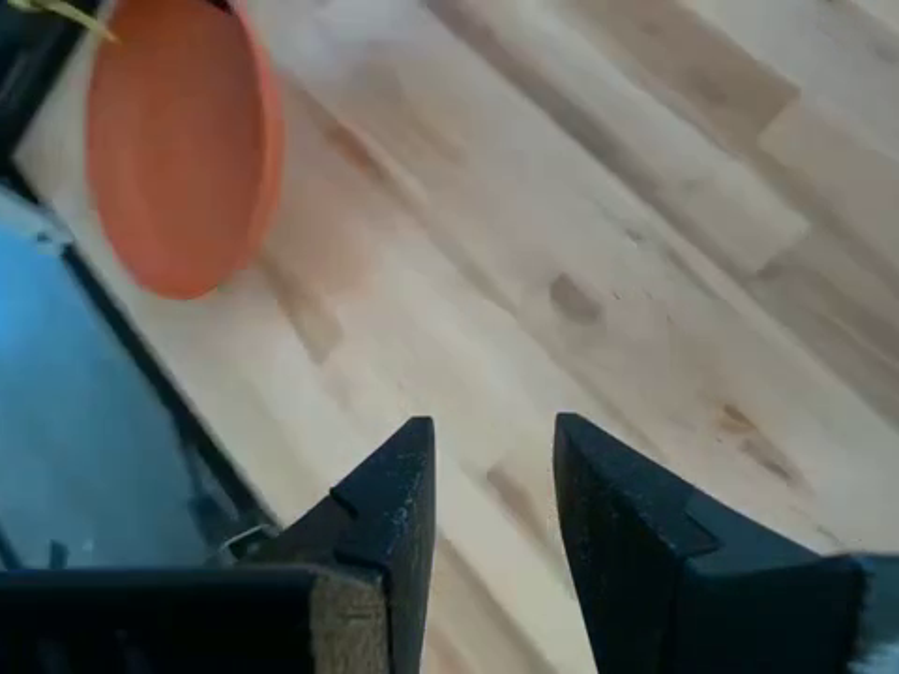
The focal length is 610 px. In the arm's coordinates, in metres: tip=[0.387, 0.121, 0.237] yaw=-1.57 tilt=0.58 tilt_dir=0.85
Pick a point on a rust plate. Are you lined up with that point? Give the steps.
Rust plate: pixel (184, 139)
Where the gripper would land: (655, 377)
Offset right in the image ≈ -0.323 m
Offset up in the image ≈ 0.168 m
Image right, in the arm's axes = (cos(yaw), sin(yaw)) = (cos(-1.57), sin(-1.57)) = (0.001, -1.000)
Image up, in the arm's axes = (-sin(yaw), cos(yaw)) = (1.000, 0.001)
Move = offset right · image right + offset up · image up = -0.323 · (0.001, -1.000) + 0.168 · (1.000, 0.001) = (0.168, 0.323) m
Goal = tip + move = (0.387, 0.121) + (0.168, 0.323) = (0.555, 0.444) m
Length of the move = √(0.168² + 0.323²) = 0.364 m
Lined up (within 0.02 m)? 0.364 ≥ 0.02, so no
